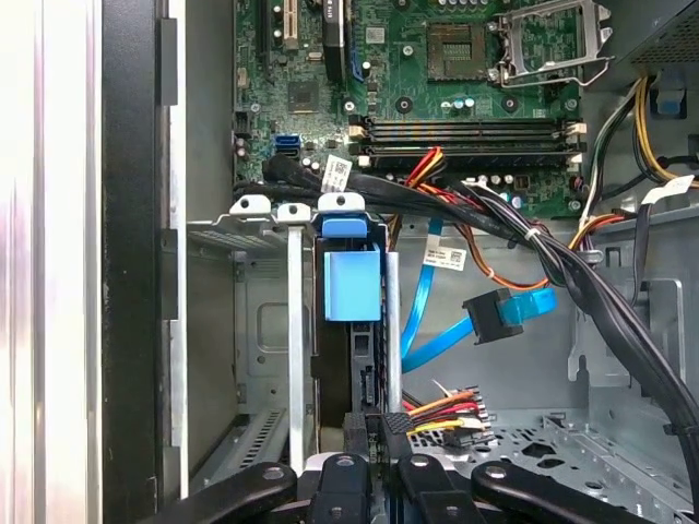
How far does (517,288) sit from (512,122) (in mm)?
114

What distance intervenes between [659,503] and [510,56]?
0.28 meters

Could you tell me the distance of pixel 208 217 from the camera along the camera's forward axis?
0.23 meters

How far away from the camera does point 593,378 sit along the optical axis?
0.854ft

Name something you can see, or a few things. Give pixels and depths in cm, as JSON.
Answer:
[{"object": "disk", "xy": [352, 286], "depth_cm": 16.3}]

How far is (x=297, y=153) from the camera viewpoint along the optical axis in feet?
0.98

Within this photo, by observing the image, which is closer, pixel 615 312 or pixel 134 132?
pixel 134 132

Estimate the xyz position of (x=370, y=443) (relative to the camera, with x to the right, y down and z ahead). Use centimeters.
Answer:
(0.8, 6.0, 14.5)

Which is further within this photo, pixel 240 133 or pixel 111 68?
pixel 240 133

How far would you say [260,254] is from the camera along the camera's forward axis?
316 mm

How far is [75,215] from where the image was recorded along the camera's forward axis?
1.063ft

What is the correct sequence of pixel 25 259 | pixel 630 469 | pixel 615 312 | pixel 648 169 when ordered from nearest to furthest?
pixel 615 312 → pixel 630 469 → pixel 648 169 → pixel 25 259

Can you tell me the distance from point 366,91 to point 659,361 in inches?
9.42

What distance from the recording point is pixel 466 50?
307 mm

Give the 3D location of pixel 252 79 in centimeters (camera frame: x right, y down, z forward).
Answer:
(-6.7, -13.4, 30.7)

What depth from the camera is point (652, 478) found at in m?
0.23

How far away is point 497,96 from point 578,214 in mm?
101

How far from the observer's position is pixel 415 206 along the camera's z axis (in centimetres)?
23.8
